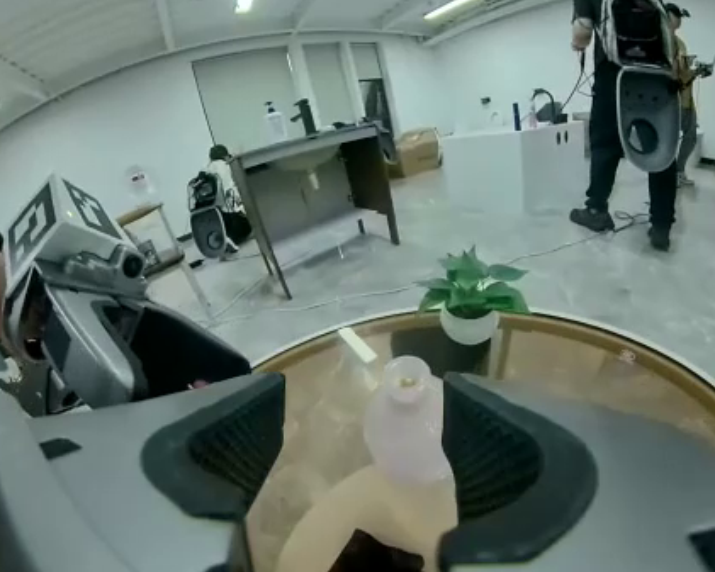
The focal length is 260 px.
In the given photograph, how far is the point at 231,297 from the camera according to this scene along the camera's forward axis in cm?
152.8

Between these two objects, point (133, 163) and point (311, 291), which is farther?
point (133, 163)

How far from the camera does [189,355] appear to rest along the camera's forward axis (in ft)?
0.623

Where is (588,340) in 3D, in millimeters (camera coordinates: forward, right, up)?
(224, 250, -67)

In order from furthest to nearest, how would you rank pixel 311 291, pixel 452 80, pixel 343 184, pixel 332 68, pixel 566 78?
pixel 452 80 → pixel 332 68 → pixel 566 78 → pixel 343 184 → pixel 311 291

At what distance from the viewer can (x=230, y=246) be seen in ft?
7.458

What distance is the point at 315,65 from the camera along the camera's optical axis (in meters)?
3.515

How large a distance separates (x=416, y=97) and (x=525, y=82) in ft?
7.263

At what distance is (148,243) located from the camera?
3028mm

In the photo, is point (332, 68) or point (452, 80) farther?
point (452, 80)

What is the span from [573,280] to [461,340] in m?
1.031

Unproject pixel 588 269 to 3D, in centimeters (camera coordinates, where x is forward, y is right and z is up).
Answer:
(92.0, 103.5, 4.5)

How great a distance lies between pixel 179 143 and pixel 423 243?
12.406 feet

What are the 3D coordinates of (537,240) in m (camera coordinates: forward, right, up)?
(1.239, 1.005, 0.232)

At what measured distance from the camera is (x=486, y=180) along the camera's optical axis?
64.49 inches

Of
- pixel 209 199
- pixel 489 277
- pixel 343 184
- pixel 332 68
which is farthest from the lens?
pixel 332 68

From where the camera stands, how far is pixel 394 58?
395.5cm

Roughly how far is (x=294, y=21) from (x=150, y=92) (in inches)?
97.24

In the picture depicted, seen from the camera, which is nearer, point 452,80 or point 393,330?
point 393,330

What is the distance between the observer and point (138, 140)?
262.6 centimetres

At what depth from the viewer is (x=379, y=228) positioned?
77.75 inches

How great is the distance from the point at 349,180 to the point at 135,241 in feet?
10.934

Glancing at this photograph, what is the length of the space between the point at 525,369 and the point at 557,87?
5.226 meters
